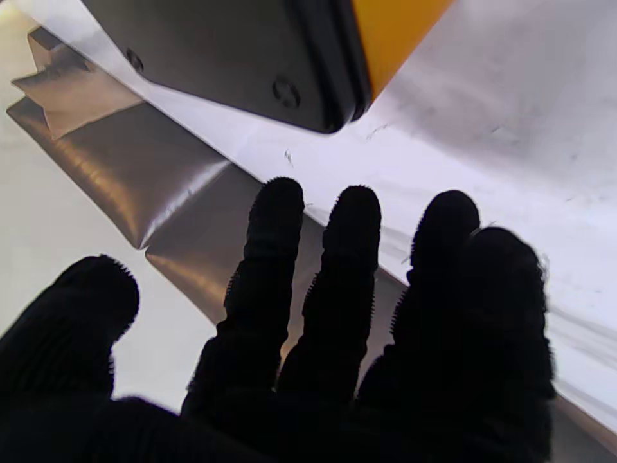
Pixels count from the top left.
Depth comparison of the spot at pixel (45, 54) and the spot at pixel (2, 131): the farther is the spot at pixel (45, 54).
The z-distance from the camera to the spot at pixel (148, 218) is 48.2 centimetres.
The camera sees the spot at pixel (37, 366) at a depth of 6.1 centimetres.
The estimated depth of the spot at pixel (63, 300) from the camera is 7.7 centimetres.
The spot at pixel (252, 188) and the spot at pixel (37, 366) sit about 44.6 centimetres from each other.
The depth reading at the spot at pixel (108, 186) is 50.7 centimetres.
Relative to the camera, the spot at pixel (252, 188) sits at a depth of 49.8 centimetres.
